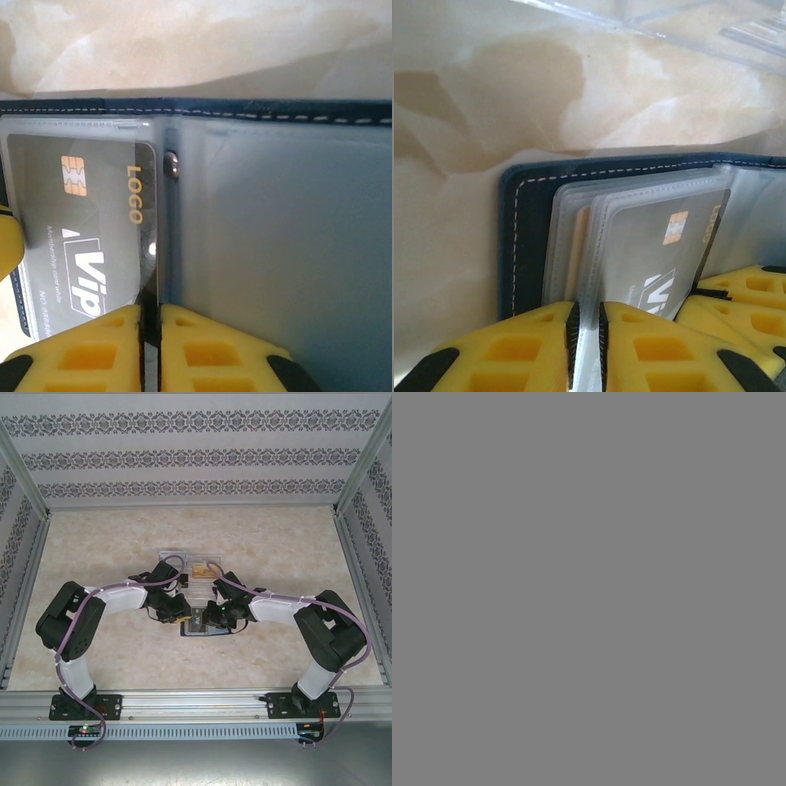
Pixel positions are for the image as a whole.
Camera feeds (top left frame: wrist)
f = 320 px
Operator: does the gripper's pointing line pass within 0.049 m of the dark card @ (91, 237)
Return a boolean.
Robot: True
Operator: what's the forward distance to the dark card @ (91, 237) from the fingertips along the approach axis
Answer in metres.
Robot: 0.011 m
